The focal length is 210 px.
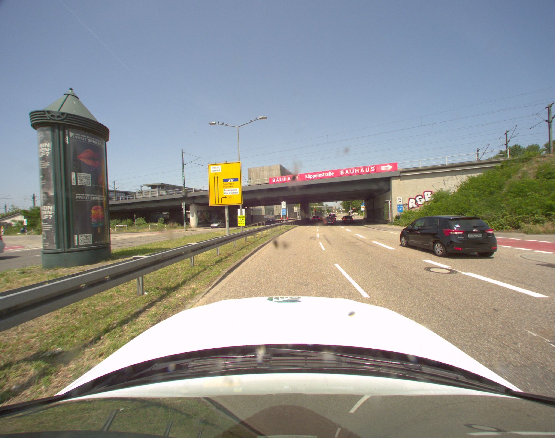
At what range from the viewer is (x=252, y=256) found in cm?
847

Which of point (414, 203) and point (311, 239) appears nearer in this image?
point (311, 239)

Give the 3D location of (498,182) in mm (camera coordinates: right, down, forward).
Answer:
(18960, -3063, 18126)

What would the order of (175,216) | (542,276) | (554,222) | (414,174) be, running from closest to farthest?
(542,276)
(554,222)
(414,174)
(175,216)

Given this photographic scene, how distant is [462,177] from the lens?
76.7 ft

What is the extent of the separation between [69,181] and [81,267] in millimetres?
2447

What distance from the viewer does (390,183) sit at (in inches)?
1091

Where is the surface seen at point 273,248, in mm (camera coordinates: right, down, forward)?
(-426, 1565, 10664)

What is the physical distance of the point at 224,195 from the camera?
14.9 metres

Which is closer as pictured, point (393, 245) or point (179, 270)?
point (179, 270)

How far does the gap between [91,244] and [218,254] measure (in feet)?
12.4

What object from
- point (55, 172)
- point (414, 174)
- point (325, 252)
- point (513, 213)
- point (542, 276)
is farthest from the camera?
point (414, 174)

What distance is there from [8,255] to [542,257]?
20.7 meters

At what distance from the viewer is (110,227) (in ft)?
23.2

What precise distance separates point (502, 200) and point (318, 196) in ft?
75.7

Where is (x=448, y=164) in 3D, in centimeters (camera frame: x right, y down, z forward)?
(1961, -620, 2431)

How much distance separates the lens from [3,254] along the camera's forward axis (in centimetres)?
849

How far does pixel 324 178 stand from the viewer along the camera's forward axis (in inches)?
1162

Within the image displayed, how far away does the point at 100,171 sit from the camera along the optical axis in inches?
260

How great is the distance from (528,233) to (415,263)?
13.2 metres

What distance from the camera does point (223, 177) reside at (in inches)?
587

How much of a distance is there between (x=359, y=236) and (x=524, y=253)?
30.7 ft

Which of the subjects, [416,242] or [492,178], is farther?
[492,178]
